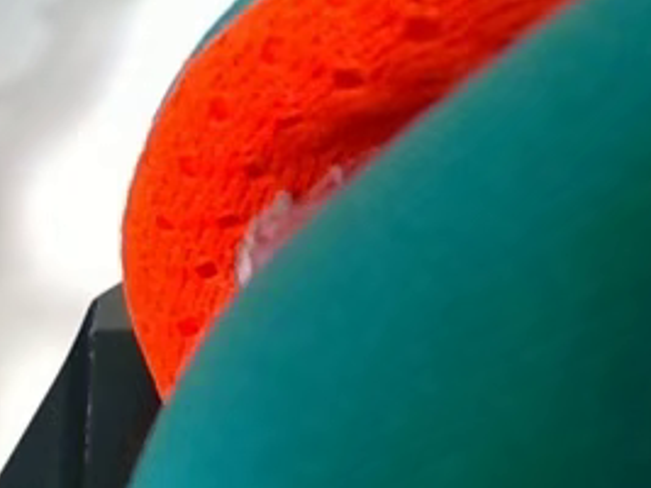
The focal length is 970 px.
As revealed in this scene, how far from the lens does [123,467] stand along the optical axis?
0.207ft

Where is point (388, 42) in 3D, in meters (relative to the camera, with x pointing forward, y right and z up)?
(0.062, 0.004, 0.013)

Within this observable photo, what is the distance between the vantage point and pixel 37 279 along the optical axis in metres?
0.24

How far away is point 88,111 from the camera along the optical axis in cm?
27.4

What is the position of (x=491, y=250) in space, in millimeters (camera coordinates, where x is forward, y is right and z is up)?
(55, 9, 0)

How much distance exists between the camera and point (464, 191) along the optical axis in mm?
55

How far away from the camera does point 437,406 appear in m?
0.05

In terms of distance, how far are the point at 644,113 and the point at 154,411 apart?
0.04 metres

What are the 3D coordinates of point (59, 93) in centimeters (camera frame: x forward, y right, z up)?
(27.8, -7.9, 4.5)

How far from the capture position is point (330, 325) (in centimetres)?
5.5

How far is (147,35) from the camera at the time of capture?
0.29m

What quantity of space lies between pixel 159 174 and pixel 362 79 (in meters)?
0.02

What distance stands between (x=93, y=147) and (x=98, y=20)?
1.98 inches

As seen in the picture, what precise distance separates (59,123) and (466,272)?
23.6 cm

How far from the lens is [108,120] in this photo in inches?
10.70

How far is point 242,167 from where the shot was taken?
0.07 m

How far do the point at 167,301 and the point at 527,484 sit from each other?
0.03 metres
